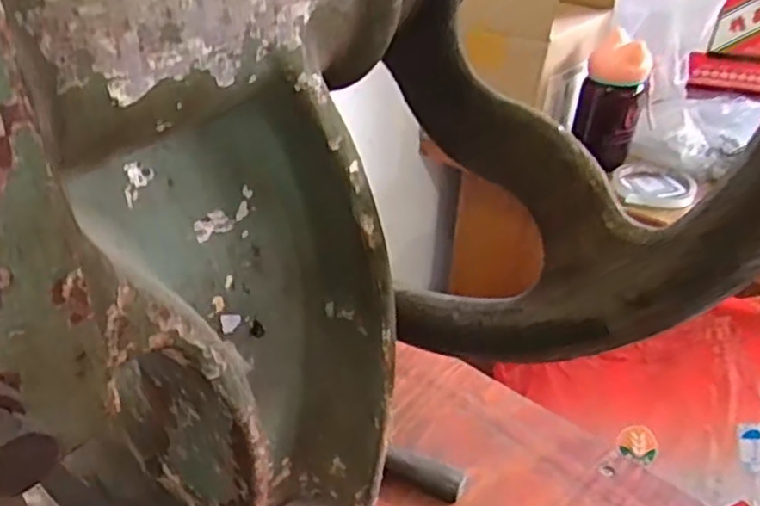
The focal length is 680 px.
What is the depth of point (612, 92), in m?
0.768
